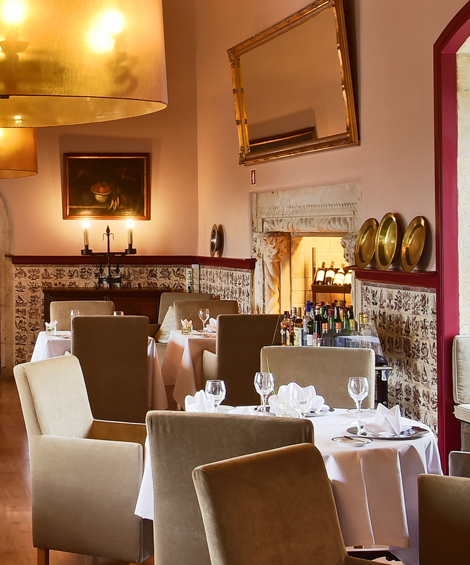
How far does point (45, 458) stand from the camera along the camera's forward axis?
471 centimetres

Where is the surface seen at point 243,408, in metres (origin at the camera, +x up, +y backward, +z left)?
(-0.56, -4.76, -0.04)

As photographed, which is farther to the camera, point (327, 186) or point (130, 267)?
point (130, 267)

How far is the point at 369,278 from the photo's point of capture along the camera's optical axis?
24.1ft

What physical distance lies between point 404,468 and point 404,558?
1.38 ft

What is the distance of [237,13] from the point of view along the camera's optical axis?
1050cm

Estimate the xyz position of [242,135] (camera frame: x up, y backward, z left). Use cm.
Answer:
(142, -1022, -7)

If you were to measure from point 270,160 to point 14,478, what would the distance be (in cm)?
402

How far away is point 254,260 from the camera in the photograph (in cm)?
1013

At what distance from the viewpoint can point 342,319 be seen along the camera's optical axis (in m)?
7.81

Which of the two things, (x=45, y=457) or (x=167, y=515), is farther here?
(x=45, y=457)

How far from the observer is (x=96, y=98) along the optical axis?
8.64ft

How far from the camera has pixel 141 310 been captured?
471 inches

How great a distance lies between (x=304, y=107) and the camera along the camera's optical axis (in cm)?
854

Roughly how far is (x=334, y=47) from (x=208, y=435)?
4970 millimetres

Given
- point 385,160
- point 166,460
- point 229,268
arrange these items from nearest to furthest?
point 166,460
point 385,160
point 229,268

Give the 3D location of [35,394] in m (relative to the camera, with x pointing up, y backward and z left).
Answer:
(-0.50, -4.71, 0.90)

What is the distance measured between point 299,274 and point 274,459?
23.0 ft

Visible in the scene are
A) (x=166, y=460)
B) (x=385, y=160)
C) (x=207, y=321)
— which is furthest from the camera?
(x=207, y=321)

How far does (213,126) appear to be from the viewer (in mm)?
11636

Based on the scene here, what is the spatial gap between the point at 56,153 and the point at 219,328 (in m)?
5.38

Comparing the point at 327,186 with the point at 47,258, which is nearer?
the point at 327,186

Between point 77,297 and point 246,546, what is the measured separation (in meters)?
9.50
